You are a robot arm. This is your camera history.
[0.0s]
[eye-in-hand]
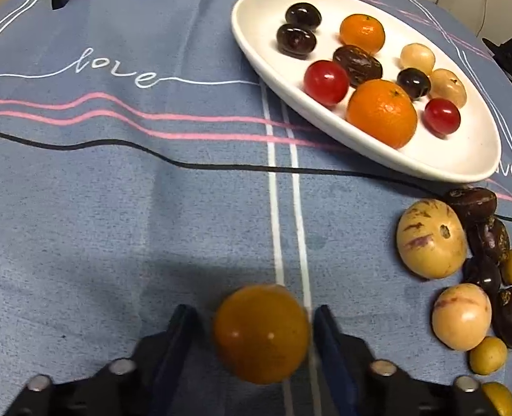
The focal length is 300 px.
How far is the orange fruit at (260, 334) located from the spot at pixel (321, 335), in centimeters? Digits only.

2.6

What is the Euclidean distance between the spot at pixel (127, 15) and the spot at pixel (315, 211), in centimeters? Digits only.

25.0

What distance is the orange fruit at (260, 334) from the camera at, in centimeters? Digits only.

9.3

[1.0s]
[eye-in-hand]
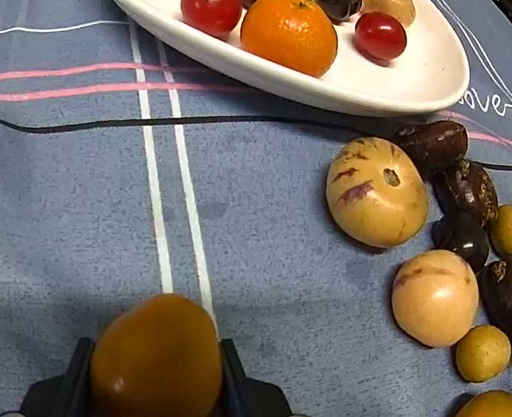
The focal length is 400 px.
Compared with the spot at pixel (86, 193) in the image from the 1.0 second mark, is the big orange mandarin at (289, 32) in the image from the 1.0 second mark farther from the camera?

Yes

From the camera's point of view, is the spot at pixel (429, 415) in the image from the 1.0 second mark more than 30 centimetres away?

No

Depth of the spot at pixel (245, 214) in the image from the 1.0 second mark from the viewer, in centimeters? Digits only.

15.9

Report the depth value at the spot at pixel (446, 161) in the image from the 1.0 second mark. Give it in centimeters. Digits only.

17.9

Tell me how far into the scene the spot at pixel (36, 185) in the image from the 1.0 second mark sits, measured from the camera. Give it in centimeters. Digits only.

13.2

